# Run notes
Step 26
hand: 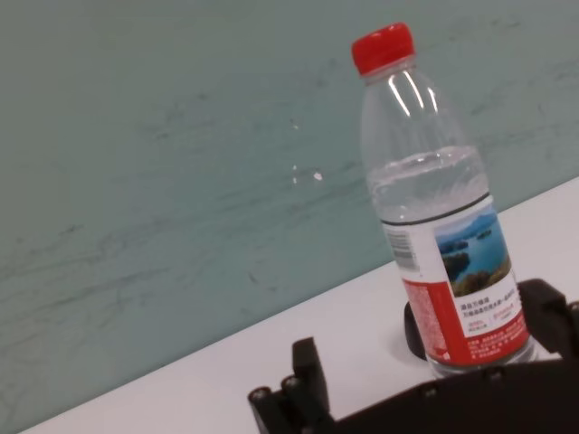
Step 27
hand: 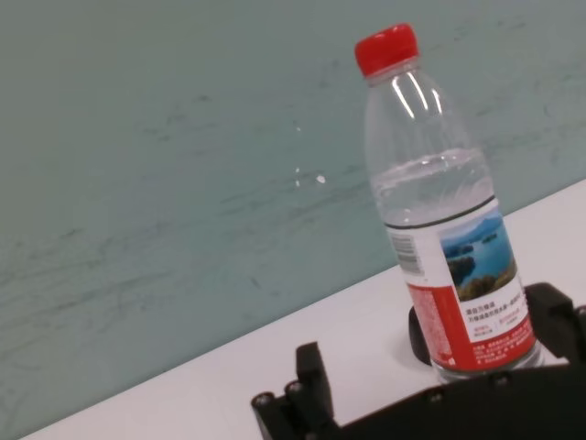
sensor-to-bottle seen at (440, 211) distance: 288 millimetres
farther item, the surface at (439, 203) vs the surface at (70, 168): The surface at (70, 168)
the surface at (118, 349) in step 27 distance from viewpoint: 545 millimetres
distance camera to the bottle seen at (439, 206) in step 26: 287 millimetres
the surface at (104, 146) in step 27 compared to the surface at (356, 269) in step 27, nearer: The surface at (104, 146) in step 27
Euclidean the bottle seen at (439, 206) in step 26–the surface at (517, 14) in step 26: 464 millimetres
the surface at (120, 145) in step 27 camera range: 523 millimetres
